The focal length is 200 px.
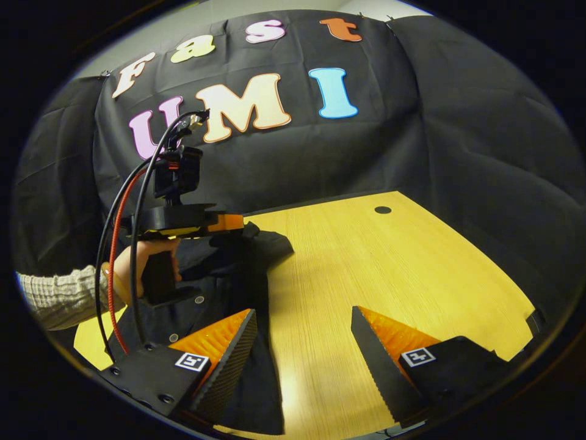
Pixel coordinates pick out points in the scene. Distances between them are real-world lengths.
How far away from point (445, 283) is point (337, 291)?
0.200 m

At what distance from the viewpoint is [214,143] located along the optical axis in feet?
2.306

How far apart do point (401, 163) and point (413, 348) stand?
3.177 ft

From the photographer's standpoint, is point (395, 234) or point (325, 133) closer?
point (395, 234)

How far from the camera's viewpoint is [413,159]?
82.5 cm

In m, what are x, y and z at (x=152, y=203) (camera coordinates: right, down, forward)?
(-0.654, -0.108, 0.770)

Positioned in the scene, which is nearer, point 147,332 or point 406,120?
point 147,332

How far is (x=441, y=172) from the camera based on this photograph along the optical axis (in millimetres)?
776

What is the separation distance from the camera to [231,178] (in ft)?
2.525

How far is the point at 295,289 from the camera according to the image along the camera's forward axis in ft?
1.092

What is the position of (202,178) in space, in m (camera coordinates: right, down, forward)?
(-0.367, -0.200, 0.755)

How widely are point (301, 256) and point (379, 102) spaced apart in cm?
82.6

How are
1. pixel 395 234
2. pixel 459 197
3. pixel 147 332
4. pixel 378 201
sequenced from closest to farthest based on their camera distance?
pixel 147 332 → pixel 395 234 → pixel 378 201 → pixel 459 197

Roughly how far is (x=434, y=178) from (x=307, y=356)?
1.062 meters

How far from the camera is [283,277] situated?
0.371 m

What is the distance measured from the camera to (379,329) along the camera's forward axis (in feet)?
0.308

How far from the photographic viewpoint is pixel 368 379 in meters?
0.152

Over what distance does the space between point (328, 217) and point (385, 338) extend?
19.90 inches

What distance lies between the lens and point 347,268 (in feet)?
1.176

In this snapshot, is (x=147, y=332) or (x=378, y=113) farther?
(x=378, y=113)

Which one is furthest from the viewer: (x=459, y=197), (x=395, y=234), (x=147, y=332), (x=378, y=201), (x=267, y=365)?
(x=459, y=197)

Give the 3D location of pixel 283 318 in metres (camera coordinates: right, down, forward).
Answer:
(-0.015, 0.171, 0.277)

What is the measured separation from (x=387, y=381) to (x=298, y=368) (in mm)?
188
